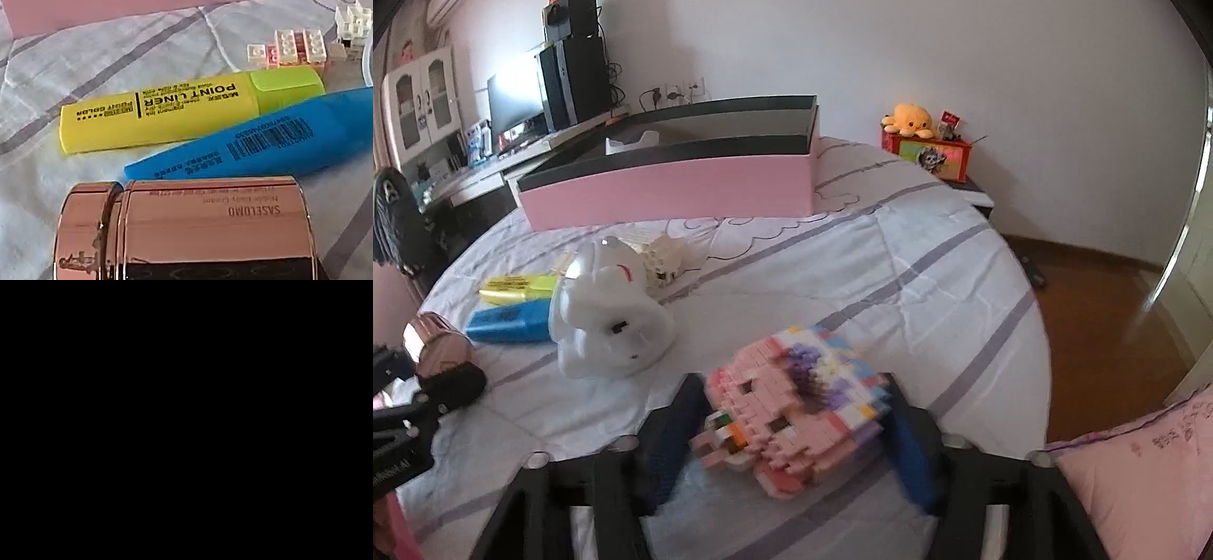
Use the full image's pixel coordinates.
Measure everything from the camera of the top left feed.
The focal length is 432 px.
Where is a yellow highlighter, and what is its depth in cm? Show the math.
Location: (190, 110)
Edge pixels: (58, 135), (322, 85)
Size in the image = √((322 - 58)² + (135 - 85)²) = 269 px
Physical size ≈ 10.1 cm
Depth = focal length × physical size / size in the image = 432 × 10.1 / 269 = 16.2 cm
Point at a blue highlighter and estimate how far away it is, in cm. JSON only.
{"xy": [267, 141], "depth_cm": 13.9}
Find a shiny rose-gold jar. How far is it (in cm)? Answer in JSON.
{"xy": [190, 277], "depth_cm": 8.1}
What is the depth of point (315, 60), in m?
0.166
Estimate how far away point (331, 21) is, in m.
0.216
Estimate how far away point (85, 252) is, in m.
0.085
